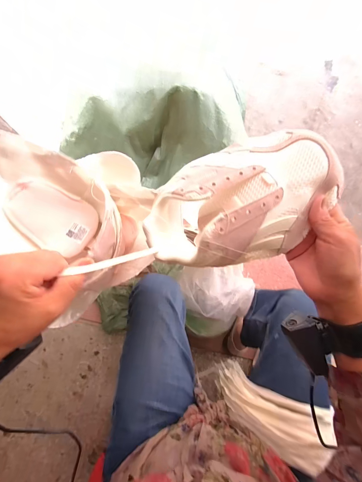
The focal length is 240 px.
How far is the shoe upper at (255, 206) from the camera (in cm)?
29.5
